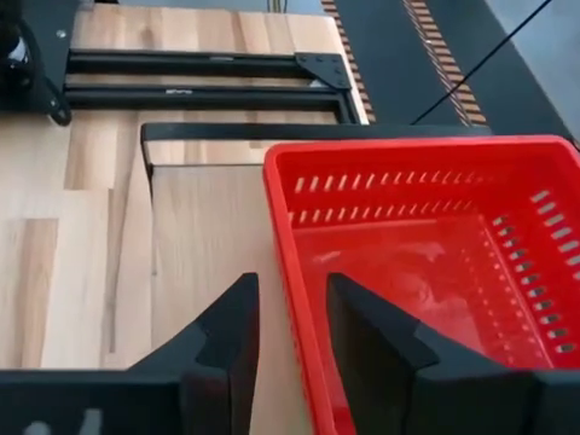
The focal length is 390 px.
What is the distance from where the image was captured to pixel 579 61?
92.00 inches

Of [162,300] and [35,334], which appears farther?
[35,334]

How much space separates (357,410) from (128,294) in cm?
28.5

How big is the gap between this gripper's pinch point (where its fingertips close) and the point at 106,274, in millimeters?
273

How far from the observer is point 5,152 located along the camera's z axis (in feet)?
1.193

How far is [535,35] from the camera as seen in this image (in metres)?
2.399

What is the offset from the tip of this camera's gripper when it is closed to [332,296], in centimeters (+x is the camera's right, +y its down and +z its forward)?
(0.9, 0.1, -1.0)

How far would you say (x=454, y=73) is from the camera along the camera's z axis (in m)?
2.037

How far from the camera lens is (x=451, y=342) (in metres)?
0.069

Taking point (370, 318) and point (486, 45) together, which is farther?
point (486, 45)

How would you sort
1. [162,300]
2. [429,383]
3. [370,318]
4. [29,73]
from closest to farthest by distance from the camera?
[429,383] → [370,318] → [162,300] → [29,73]

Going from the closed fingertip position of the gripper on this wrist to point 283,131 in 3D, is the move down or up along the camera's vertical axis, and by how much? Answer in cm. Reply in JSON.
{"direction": "up", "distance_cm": 11.3}

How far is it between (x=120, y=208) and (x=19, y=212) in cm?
8.8

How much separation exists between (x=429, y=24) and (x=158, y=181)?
7.857 feet

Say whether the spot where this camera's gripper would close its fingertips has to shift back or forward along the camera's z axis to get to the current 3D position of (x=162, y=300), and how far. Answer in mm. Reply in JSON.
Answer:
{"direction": "forward", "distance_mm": 77}

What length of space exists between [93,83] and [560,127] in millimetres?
2222

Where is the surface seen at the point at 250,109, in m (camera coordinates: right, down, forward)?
(-0.047, -0.126, 0.455)

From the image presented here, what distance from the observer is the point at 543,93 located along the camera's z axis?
2.117 meters

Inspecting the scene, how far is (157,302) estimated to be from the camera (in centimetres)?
18.6

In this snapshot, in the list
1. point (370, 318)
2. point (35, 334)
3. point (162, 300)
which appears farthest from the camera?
point (35, 334)

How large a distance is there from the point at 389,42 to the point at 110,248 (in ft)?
6.739

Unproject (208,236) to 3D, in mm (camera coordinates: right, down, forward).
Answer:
(-44, 10, 209)

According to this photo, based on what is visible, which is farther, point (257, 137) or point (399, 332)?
point (257, 137)

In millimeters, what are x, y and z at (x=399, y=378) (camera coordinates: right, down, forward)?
(18, 27, 66)

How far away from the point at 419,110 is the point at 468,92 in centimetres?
35.6

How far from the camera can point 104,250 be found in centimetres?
33.7

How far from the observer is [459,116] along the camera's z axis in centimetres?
189.4
